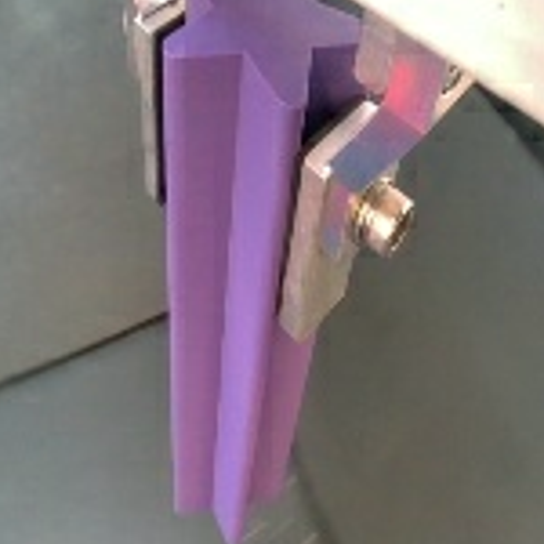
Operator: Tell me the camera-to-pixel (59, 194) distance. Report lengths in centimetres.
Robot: 41.5cm.
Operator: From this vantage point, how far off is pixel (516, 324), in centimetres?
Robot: 32.8cm.
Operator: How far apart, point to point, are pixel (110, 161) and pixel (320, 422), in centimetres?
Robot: 21.2cm.
